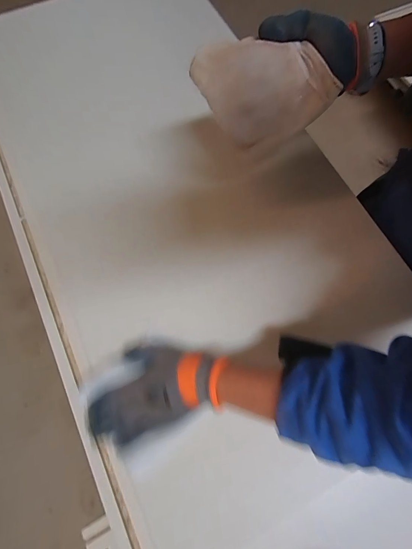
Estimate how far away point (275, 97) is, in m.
0.31
